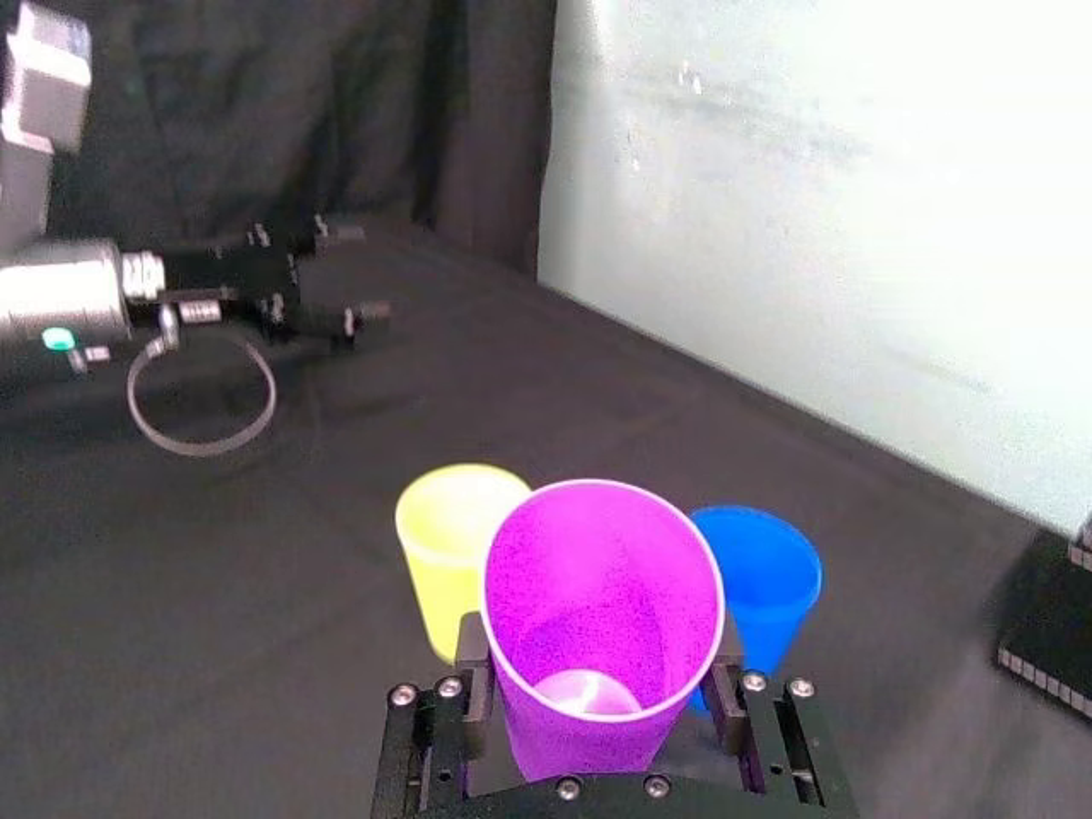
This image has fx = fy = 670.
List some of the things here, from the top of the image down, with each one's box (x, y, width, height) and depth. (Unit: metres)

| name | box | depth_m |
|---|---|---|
| yellow cup | [396, 464, 135, 200] | 0.333 |
| blue cup | [689, 507, 133, 169] | 0.318 |

